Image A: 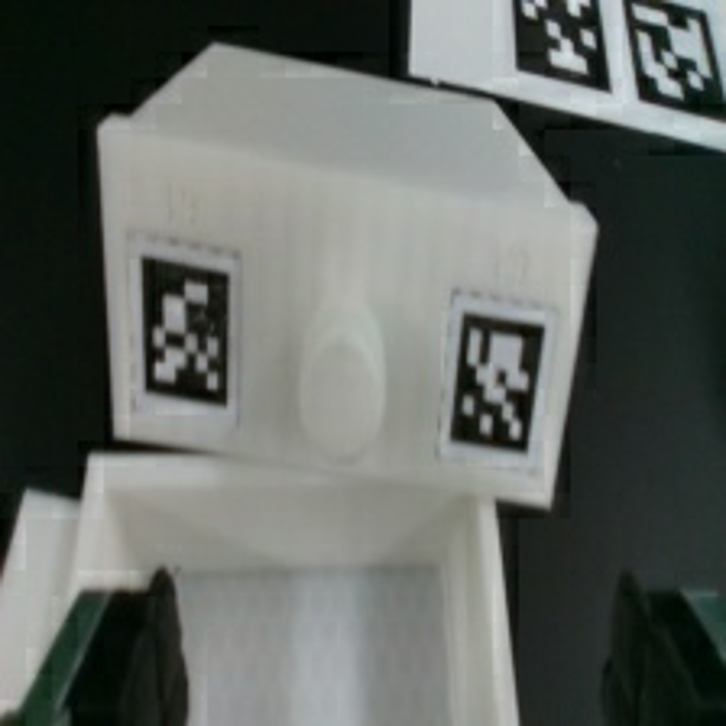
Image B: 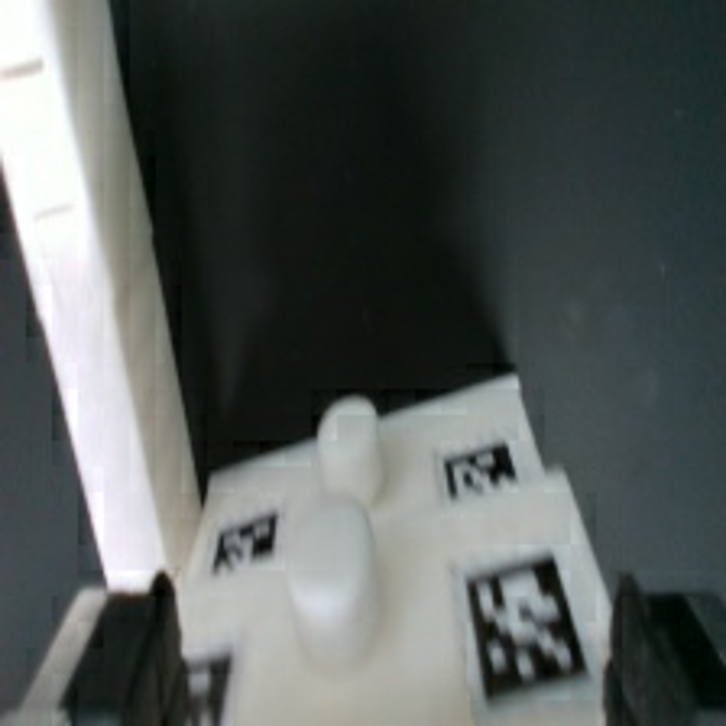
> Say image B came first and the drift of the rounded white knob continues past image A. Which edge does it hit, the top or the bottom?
The top.
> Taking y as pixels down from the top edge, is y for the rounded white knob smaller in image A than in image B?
Yes.
